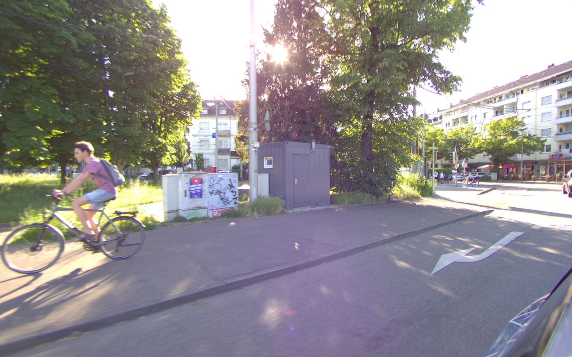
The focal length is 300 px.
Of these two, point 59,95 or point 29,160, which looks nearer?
point 59,95

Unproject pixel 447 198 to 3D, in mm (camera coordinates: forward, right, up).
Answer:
(17575, 9842, -1342)

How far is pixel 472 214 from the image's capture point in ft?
35.4

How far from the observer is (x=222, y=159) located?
6270 centimetres

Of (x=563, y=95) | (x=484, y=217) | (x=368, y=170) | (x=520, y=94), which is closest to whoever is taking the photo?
(x=484, y=217)

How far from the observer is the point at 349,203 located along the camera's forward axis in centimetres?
1327

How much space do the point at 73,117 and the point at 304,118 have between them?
13.1m

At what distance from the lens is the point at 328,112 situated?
49.8 feet

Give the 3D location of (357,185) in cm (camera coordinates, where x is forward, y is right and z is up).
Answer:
(1569, 399, -53)

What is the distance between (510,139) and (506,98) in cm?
1084

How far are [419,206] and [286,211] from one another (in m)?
6.08

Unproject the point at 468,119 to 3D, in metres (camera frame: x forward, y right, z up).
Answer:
(73.00, 45.89, 13.29)

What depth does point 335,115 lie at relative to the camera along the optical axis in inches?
610

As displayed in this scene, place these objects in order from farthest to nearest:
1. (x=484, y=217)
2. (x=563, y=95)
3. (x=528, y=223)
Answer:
(x=563, y=95) → (x=484, y=217) → (x=528, y=223)

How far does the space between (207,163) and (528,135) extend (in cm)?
5727

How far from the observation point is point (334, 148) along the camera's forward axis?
17.4 metres

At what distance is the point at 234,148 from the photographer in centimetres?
2049

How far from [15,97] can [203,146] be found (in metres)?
49.8

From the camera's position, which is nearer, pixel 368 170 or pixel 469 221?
pixel 469 221

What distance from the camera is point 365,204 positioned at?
13.0 metres

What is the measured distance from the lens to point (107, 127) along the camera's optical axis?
58.4 feet

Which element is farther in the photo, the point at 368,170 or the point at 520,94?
the point at 520,94

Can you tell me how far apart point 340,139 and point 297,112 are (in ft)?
10.3
